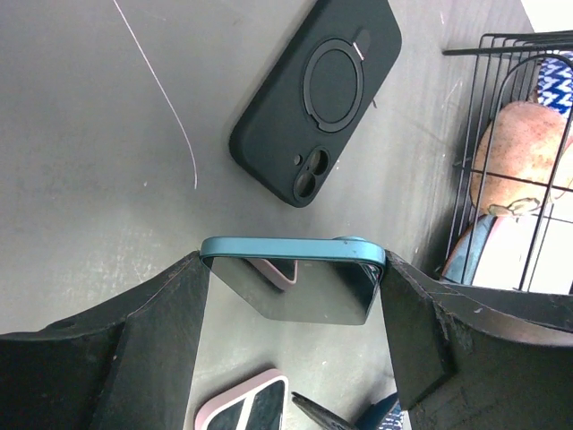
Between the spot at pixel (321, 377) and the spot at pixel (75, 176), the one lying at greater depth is the spot at pixel (321, 377).
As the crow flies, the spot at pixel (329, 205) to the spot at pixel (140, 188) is 143 millimeters.
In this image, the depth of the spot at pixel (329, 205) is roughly 269 millimeters.
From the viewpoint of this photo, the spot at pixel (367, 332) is 367 millimeters away.
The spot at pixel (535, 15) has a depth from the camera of 422 millimeters.
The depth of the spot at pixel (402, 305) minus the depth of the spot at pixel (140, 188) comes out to -57 millimeters.
